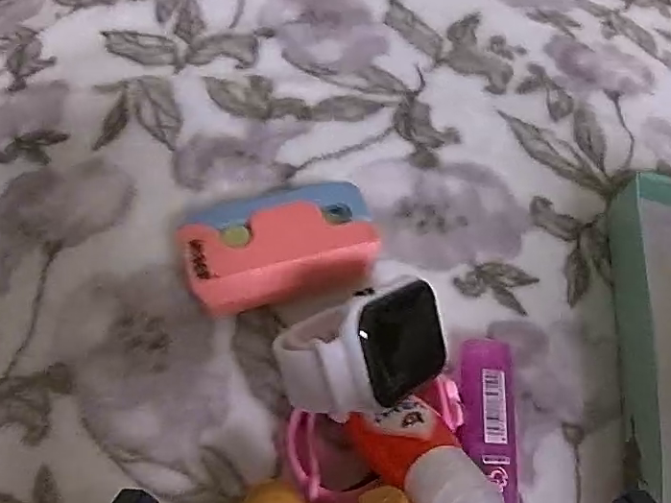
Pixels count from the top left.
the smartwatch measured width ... 3 cm.
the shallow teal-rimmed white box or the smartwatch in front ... The smartwatch.
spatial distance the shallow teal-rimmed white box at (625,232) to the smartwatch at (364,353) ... 14 cm.
